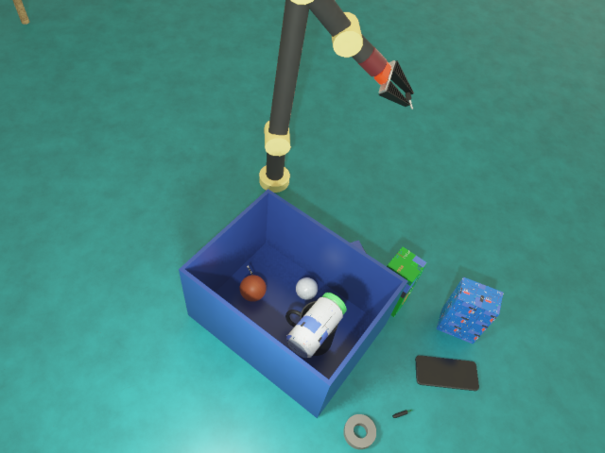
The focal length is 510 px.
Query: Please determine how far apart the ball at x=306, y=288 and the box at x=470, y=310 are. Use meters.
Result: 0.39 meters
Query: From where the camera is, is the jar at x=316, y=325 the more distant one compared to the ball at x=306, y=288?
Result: No
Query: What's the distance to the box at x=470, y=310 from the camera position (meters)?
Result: 1.19 meters
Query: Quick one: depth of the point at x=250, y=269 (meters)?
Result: 1.35 meters
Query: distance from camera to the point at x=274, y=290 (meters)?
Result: 1.32 meters
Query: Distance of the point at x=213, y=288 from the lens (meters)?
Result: 1.28 meters
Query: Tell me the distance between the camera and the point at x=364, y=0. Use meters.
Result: 2.19 meters
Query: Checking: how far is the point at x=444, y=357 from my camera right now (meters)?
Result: 1.26 meters
